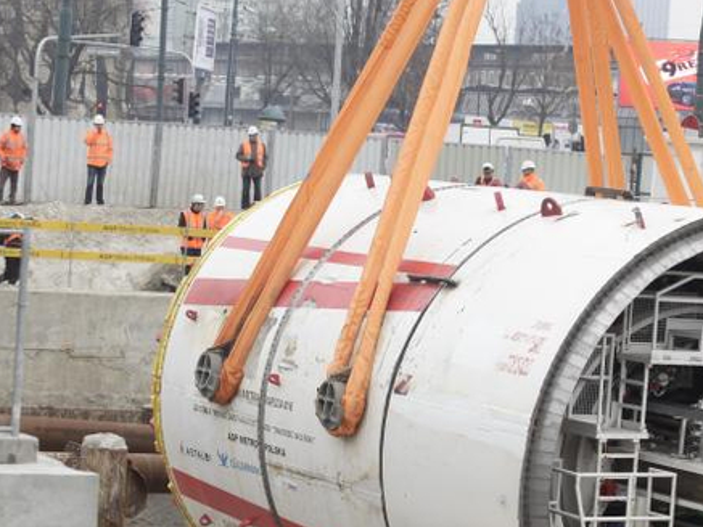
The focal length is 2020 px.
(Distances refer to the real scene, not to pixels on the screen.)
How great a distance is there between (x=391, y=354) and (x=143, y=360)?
1036 cm

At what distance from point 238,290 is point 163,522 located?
3.82 meters

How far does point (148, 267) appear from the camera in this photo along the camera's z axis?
98.7ft

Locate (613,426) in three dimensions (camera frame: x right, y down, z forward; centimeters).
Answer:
(151, 94, 1164)

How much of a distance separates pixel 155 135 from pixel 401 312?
2696 cm

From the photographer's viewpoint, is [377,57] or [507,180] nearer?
[377,57]

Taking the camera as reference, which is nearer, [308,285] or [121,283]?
[308,285]

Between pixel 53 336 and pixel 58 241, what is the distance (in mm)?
10753

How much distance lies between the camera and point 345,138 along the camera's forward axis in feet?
43.6

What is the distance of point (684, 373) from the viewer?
40.6ft

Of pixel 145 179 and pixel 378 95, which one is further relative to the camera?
pixel 145 179

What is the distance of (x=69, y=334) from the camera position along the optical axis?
71.5 ft

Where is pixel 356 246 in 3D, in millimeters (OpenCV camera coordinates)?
(32, -111, 13327)

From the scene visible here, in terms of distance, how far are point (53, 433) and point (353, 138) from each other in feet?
16.8

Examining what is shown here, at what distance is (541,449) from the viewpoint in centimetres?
1075

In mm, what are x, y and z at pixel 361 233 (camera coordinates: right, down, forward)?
(64, -198, 13479)

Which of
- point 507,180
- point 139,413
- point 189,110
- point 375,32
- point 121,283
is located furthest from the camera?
point 375,32

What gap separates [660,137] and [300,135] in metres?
24.2

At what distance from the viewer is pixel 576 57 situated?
14.9 m

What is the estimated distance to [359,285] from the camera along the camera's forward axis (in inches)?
488

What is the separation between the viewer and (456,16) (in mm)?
12955

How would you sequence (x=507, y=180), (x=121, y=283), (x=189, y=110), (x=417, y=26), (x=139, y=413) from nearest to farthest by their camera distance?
(x=417, y=26) < (x=139, y=413) < (x=121, y=283) < (x=507, y=180) < (x=189, y=110)

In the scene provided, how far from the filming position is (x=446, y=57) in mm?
12882
